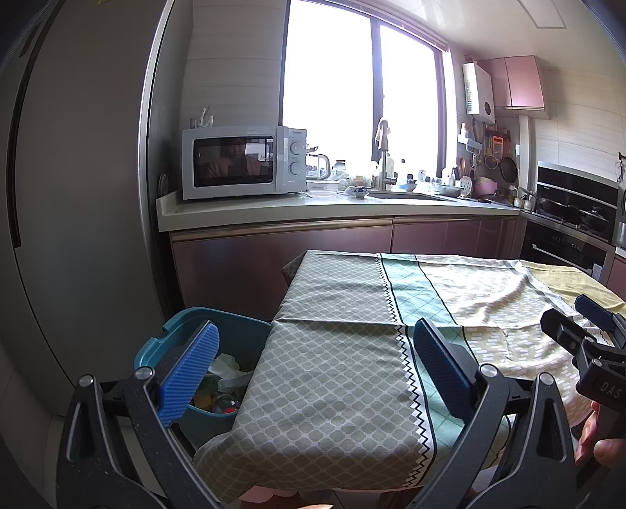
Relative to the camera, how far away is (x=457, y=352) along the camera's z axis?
0.08 metres

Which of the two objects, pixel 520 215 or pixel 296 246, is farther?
pixel 520 215

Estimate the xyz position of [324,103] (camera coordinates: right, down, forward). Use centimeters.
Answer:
(5.4, -90.3, 126.0)

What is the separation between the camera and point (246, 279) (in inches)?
26.91

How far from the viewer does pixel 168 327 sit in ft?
1.08

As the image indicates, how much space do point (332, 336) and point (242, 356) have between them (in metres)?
0.22

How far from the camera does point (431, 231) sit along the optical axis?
922 mm

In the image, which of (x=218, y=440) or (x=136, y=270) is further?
(x=136, y=270)

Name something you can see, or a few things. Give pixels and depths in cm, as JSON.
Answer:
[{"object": "teal bin", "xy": [234, 336], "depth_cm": 38.9}, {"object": "cloth-covered tabletop", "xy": [352, 376], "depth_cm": 21.6}]

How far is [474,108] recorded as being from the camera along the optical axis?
1.44 meters

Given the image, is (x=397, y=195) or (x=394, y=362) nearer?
(x=394, y=362)

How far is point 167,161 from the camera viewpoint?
669mm

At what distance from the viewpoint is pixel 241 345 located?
1.287ft

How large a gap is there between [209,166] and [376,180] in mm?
950

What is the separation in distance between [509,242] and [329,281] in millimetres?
1720

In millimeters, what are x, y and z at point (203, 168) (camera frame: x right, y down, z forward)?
(-376, -284, 713)

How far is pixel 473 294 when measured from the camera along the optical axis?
367mm

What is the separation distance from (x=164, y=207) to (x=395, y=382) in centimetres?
64.7
